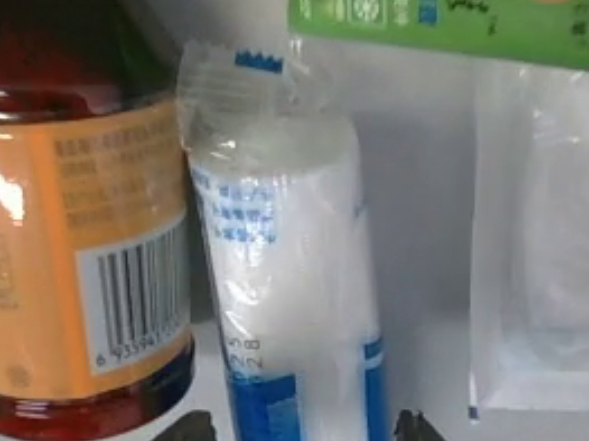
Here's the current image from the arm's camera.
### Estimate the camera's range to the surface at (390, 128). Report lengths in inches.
7

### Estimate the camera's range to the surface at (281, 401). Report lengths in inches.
6

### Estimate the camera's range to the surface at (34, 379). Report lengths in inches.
6

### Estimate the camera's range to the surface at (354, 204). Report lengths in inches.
6

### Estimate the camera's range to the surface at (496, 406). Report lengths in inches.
7

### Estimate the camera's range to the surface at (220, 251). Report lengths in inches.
6

